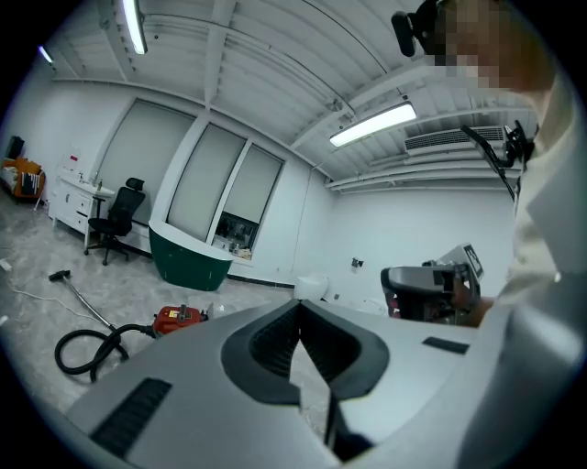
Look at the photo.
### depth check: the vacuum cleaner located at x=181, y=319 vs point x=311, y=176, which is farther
point x=311, y=176

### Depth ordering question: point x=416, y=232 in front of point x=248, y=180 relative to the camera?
Yes

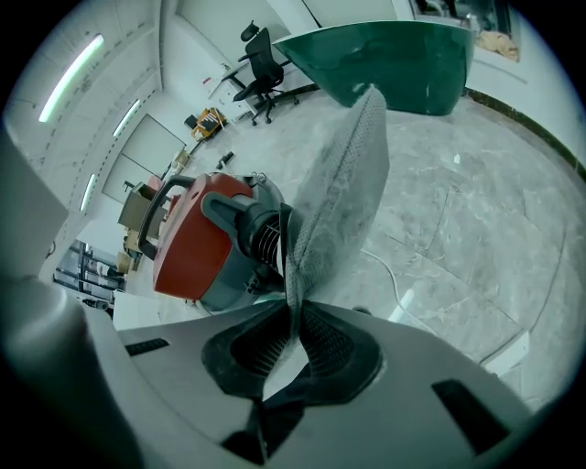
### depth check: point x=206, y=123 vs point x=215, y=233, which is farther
point x=206, y=123

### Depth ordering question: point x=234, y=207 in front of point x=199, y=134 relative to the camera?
Yes

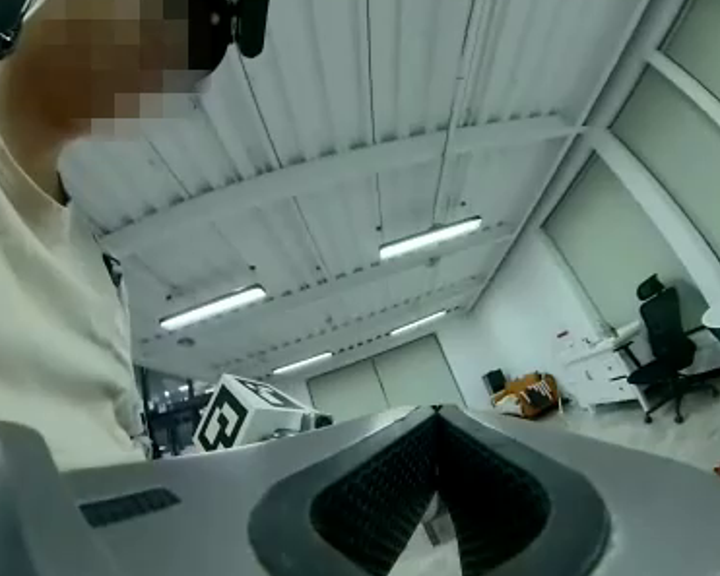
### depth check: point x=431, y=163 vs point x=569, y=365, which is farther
point x=569, y=365

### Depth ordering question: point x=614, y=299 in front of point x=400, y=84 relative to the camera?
No

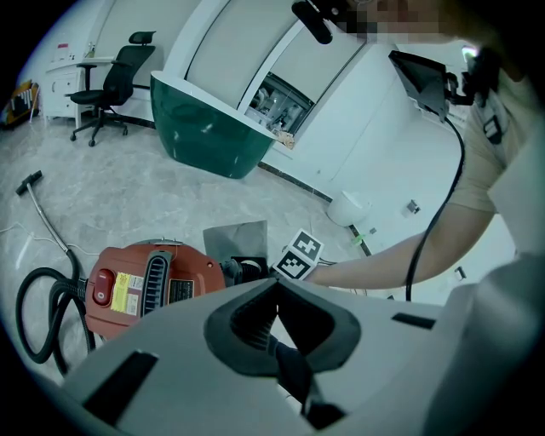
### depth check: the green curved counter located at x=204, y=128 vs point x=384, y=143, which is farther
point x=384, y=143

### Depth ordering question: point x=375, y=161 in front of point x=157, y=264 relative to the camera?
No

